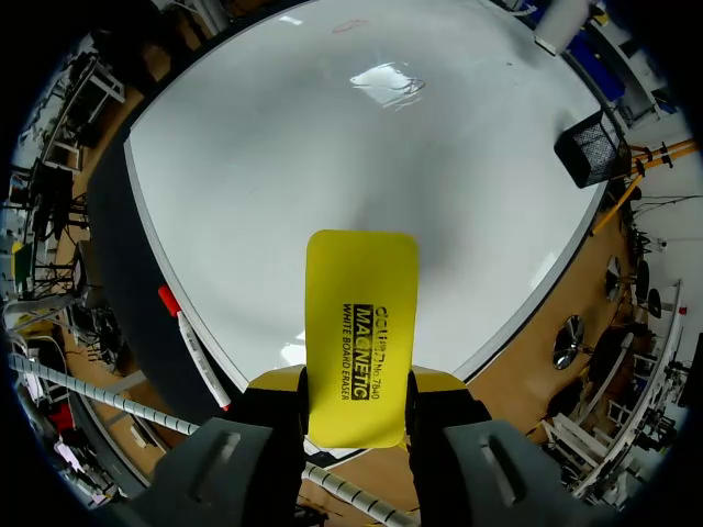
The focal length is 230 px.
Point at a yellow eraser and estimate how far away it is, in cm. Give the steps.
Position in the image: (361, 327)
Edges: (304, 337), (413, 342)
Size in the image = √((413 - 304)² + (342 - 337)²) = 109 px
Physical size ≈ 4.5 cm
Depth = focal length × physical size / size in the image = 230 × 4.5 / 109 = 9.5 cm
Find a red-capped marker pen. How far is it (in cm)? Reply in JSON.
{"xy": [194, 349], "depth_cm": 19.3}
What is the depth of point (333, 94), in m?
0.20
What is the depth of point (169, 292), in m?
0.20
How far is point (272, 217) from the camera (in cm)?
19.6
